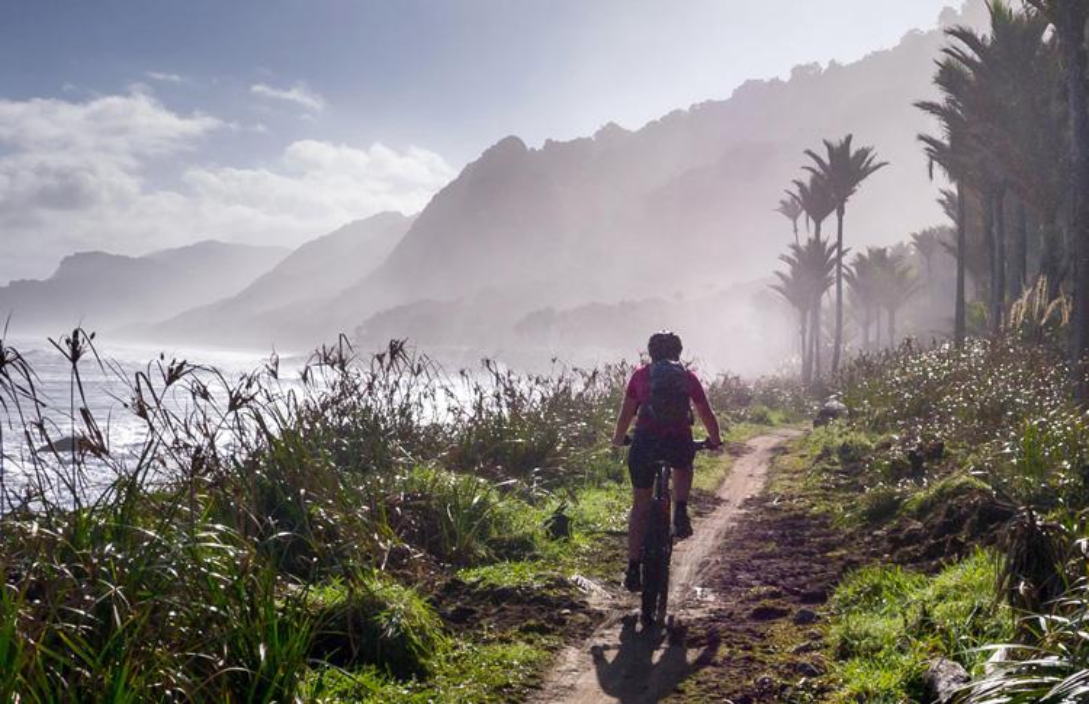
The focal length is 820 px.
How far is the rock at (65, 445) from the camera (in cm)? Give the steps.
Edge pixels: (38, 448), (92, 447)
Real size ≈ 26.6 cm
Apparent size = sqrt((92 - 38)^2 + (448 - 447)^2) = 54 px
Distance = focal length * real size / apparent size = 820 * 26.6 / 54 = 403.9 cm
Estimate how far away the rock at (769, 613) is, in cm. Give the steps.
Edge pixels: (750, 612), (789, 612)
Real size ≈ 28.4 cm
Apparent size = 789 - 750 = 39 px
Distance = focal length * real size / apparent size = 820 * 28.4 / 39 = 597.1 cm
